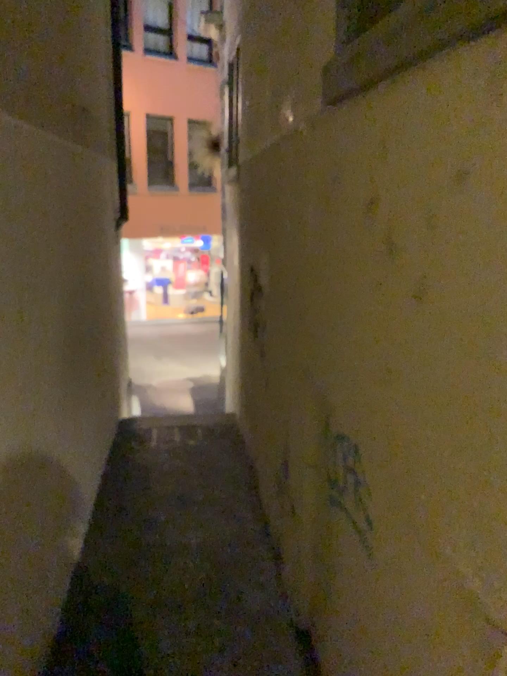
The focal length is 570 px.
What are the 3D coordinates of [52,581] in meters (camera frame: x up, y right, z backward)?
(-1.35, -1.07, -3.06)

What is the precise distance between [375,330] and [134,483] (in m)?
3.57

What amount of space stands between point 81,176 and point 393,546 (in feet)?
11.5

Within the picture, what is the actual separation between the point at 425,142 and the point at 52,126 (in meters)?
2.61

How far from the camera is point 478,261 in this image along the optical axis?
3.67 feet

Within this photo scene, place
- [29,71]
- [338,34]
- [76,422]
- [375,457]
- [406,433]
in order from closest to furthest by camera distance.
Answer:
[406,433], [375,457], [338,34], [29,71], [76,422]

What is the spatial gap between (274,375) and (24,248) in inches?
62.2

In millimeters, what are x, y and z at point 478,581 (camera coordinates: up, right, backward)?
(-504, 454, -1148)

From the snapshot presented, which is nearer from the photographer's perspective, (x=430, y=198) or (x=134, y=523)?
(x=430, y=198)

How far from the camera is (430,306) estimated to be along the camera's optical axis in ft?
4.36

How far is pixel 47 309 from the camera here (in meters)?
3.06

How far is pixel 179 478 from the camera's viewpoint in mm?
4875

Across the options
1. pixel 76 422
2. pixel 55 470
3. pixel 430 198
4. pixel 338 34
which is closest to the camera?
pixel 430 198

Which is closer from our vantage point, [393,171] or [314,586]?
[393,171]

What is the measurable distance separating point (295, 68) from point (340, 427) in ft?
5.29

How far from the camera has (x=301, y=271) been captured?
264 cm

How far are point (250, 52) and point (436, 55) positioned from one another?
2.97 meters

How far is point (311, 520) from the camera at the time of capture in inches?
108

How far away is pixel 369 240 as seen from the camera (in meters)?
1.74

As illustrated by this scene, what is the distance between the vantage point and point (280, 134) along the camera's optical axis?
3.07 m

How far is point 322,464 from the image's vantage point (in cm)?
251

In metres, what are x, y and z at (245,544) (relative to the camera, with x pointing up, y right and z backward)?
(-1.43, -0.05, -3.83)

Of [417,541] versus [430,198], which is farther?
[417,541]
